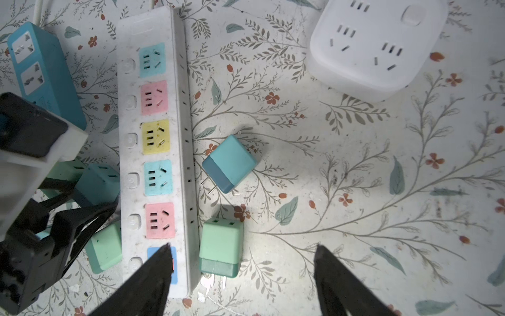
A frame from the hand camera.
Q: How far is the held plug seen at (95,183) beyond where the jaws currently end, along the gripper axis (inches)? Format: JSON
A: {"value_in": 4.5}
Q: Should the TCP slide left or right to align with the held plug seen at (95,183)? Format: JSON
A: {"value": "left"}
